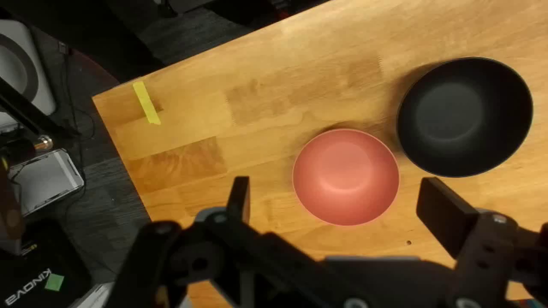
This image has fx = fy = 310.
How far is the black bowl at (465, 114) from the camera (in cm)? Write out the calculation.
Actual size ≈ 16.9 cm
Edges: (439, 66), (490, 168)
Size in pixels = √((490 - 439)² + (168 - 66)²) = 114 px
Depth = focal length · actual size / size in pixels = 310 · 16.9 / 114 = 46.0 cm
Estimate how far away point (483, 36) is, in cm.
45.7
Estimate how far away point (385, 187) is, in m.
0.528
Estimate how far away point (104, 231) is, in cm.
184.0
